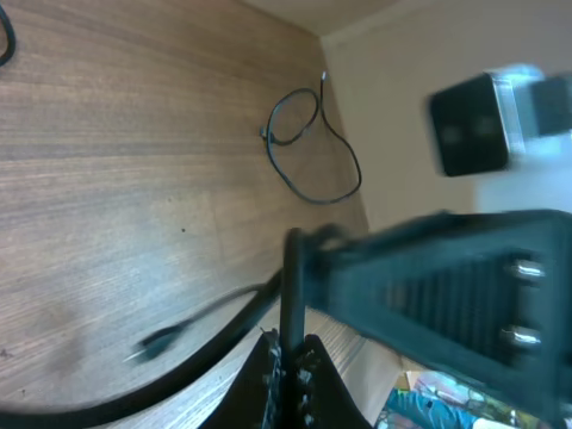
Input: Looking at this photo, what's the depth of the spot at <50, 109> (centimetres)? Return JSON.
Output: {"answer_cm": 34.0}
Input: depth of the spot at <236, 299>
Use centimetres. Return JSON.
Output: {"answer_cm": 48.7}
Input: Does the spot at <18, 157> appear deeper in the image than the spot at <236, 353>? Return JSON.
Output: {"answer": false}
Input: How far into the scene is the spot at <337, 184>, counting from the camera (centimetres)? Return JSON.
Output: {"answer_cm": 78.4}
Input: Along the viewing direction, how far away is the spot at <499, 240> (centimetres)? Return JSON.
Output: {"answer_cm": 11.8}
